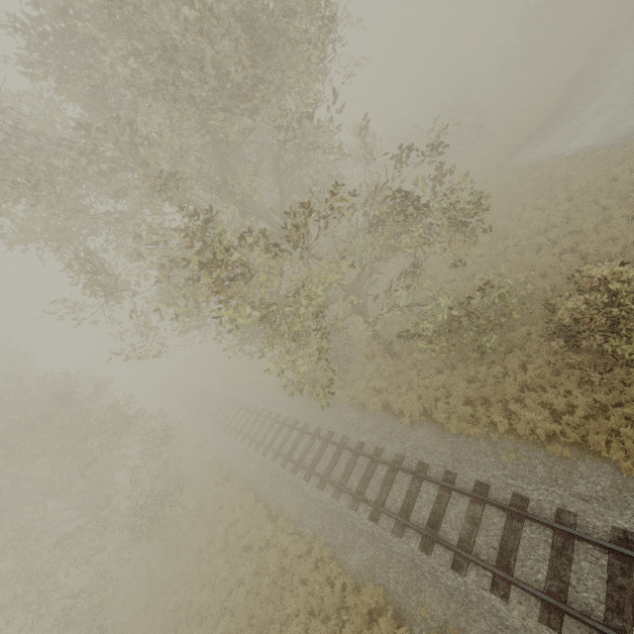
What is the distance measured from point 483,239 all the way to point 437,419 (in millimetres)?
11607

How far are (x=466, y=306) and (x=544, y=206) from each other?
10.4 meters

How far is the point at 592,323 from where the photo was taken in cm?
832

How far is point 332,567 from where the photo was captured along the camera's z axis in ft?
36.1

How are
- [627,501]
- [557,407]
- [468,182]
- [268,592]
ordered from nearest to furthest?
[627,501]
[557,407]
[468,182]
[268,592]

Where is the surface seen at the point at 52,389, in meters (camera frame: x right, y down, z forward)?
(-15.13, 4.17, 18.17)

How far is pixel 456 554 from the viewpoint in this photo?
877 centimetres

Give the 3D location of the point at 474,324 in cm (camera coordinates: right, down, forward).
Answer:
(596, 28, 1203)

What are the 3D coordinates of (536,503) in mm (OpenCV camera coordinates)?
(5840, 4970, 8438)

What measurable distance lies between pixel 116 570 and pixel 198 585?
32.0 feet

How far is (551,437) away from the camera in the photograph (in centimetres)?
983

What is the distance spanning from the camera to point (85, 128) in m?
7.75

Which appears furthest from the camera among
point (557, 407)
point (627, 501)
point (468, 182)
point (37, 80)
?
point (468, 182)

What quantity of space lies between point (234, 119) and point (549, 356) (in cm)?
1290

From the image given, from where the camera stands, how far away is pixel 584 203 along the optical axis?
50.4 ft

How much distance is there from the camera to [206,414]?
86.3 ft

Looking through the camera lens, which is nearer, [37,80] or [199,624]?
[37,80]

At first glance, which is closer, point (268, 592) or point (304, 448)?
point (268, 592)

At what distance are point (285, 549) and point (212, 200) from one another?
558 inches

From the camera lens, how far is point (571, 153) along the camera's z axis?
19984mm

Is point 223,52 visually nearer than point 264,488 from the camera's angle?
Yes

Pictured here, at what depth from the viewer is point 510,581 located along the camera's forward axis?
766 centimetres
